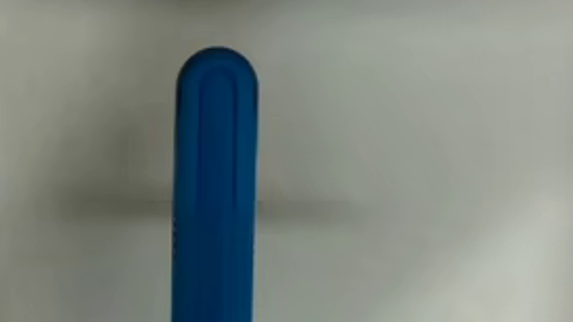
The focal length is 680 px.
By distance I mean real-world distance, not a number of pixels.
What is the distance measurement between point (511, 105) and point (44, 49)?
118 mm

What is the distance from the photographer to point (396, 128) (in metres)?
0.178

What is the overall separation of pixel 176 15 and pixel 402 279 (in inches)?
3.58

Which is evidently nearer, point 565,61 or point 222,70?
point 222,70

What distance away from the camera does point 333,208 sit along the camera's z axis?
180 mm

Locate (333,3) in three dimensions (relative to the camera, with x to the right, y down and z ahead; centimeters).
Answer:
(1.1, -3.9, 17.0)

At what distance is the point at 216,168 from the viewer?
8.3 cm

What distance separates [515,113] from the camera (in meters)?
0.180

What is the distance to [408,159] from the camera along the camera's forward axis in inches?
7.07

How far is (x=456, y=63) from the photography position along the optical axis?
17.6 centimetres

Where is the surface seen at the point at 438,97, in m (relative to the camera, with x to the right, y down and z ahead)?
(0.038, -0.016, 0.177)

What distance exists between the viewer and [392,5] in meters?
0.171

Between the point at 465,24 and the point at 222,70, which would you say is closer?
the point at 222,70

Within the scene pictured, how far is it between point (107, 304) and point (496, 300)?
10.5cm

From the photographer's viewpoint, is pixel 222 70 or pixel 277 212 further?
pixel 277 212

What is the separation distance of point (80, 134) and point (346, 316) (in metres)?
0.086

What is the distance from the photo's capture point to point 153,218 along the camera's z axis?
175 millimetres

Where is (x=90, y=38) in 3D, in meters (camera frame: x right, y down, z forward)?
(-0.049, -0.030, 0.165)

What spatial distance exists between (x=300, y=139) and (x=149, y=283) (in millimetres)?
55

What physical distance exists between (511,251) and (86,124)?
0.117m

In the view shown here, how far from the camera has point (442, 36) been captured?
0.174m
